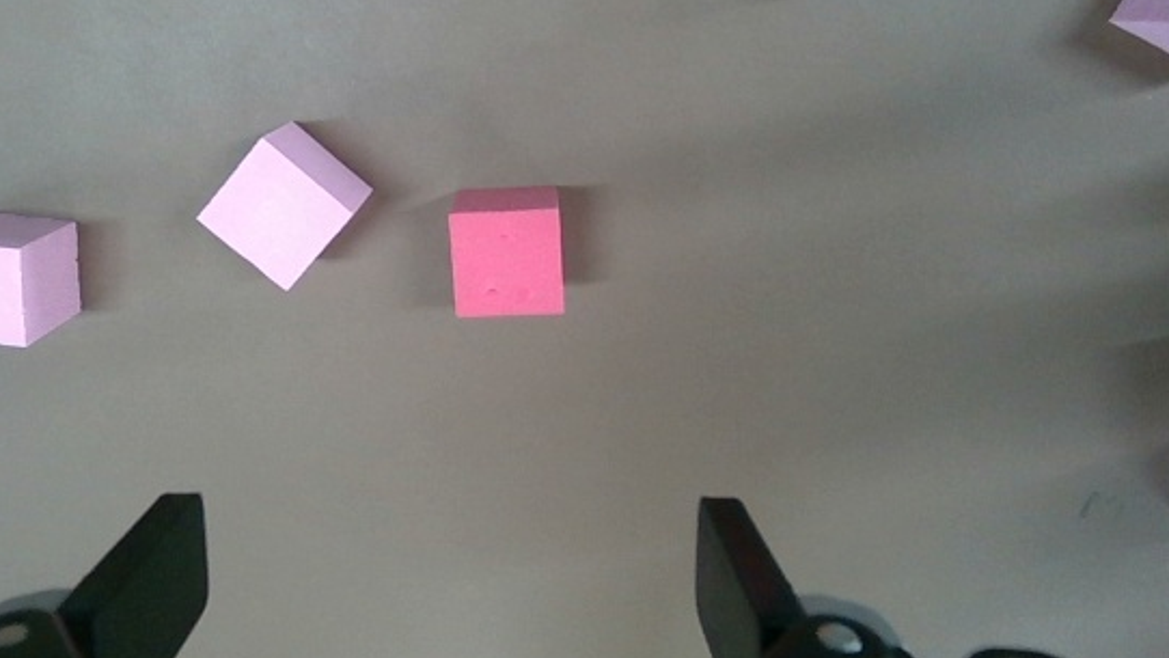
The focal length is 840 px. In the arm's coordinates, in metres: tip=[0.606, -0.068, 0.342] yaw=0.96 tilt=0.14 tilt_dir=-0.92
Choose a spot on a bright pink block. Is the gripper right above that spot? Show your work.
Bright pink block: pixel (503, 229)
Where the gripper would land: (507, 223)
Offset right in the picture: about -0.002 m
Offset up in the picture: about -0.004 m
Picture right, in the arm's axes = (cos(yaw), sin(yaw)) = (cos(0.96), sin(0.96)) = (0.574, 0.819)
Picture up, in the arm's axes = (-sin(yaw), cos(yaw)) = (-0.819, 0.574)
Move = offset right * picture right + offset up * picture up = -0.002 * (0.574, 0.819) + (-0.004) * (-0.819, 0.574) = (0.002, -0.004) m
Goal = tip + move = (0.606, -0.068) + (0.002, -0.004) = (0.608, -0.072) m
Length of the move = sqrt(0.002^2 + (-0.004)^2) = 0.004 m
Lined up (within 0.02 m)? 0.004 < 0.02, so yes
